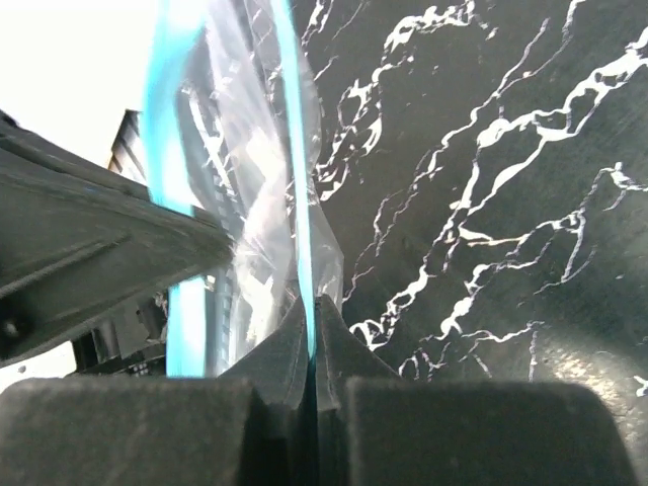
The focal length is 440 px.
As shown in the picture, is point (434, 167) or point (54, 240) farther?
point (434, 167)

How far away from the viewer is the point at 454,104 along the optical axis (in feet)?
0.957

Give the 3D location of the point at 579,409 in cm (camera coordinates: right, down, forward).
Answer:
(1.9, 1.2, 3.2)

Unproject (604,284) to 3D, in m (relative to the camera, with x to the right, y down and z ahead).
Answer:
(0.150, 0.022, 0.234)

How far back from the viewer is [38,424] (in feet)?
0.101

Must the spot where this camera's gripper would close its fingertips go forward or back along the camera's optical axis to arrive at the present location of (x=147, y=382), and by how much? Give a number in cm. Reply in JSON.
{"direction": "back", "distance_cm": 11.6}

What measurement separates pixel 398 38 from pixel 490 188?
5.24 inches

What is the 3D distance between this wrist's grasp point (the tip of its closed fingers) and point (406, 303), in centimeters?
17.1

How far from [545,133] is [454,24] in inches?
3.92

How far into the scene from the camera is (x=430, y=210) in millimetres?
299

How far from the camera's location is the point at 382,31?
12.94 inches

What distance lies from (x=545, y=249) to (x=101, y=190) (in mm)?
231

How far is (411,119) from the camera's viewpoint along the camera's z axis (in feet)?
1.021

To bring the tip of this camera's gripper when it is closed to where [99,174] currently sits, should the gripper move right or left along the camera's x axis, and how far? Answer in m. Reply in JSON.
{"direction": "left", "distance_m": 0.071}

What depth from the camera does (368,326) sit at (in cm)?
32.6

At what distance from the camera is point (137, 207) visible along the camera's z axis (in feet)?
0.459

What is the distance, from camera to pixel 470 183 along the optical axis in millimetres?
283

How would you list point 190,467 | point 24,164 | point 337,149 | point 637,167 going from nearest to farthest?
point 190,467, point 24,164, point 637,167, point 337,149

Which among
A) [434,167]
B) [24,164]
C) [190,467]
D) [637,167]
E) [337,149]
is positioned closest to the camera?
[190,467]

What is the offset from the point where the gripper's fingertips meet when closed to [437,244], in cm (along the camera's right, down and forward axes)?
(8.0, -2.0, 14.6)

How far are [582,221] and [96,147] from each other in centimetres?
54.7

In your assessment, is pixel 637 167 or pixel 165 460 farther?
pixel 637 167

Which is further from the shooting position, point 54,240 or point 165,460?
point 54,240

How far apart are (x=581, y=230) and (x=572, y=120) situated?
6.2cm

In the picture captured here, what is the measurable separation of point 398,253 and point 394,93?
116 mm

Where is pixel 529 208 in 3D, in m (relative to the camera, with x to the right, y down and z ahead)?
(0.121, -0.021, 0.260)

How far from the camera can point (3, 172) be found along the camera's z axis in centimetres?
11.7
